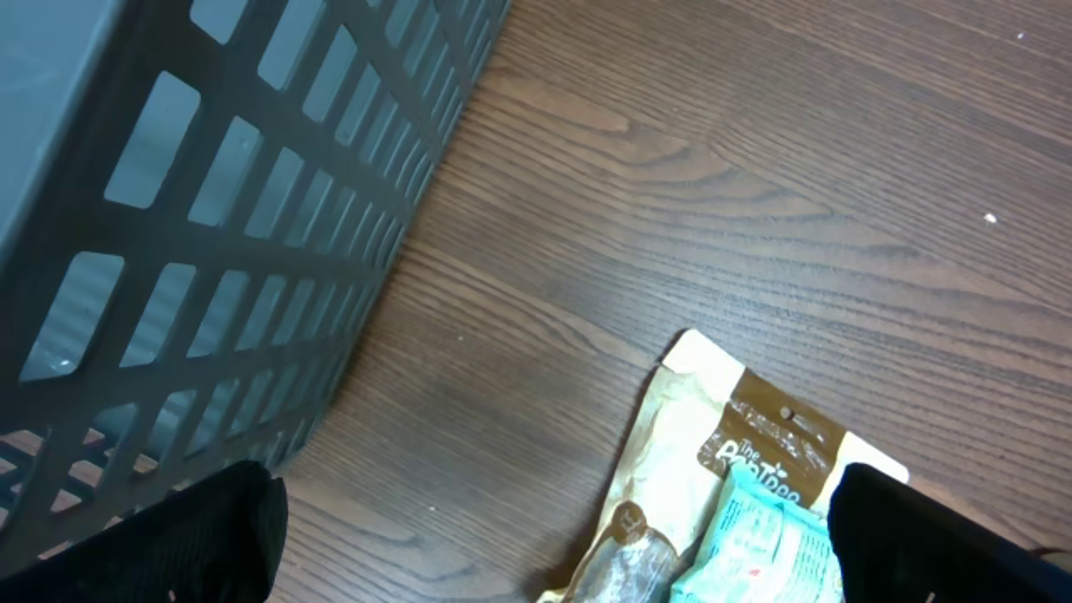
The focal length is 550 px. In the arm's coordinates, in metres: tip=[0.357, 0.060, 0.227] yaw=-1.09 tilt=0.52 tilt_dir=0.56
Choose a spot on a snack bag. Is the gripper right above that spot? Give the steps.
Snack bag: at (721, 419)
Going straight down, the gripper lands at: (553, 383)
Gap right in the picture ~ 0.096 m
Gap up in the picture ~ -0.017 m
Picture right, in the arm's axes = (cos(yaw), sin(yaw)) = (cos(-1.09), sin(-1.09)) = (0.462, -0.887)
Picture up, in the arm's axes = (-sin(yaw), cos(yaw)) = (0.887, 0.462)
Move = gap right * picture right + gap up * picture up = 0.096 * (0.462, -0.887) + (-0.017) * (0.887, 0.462) = (0.029, -0.093) m
Target = tip + move = (0.357, 0.060) + (0.029, -0.093) = (0.386, -0.033) m
Length of the move = sqrt(0.029**2 + (-0.093)**2) = 0.097 m
Lined up (within 0.02 m)? 0.097 >= 0.02, so no
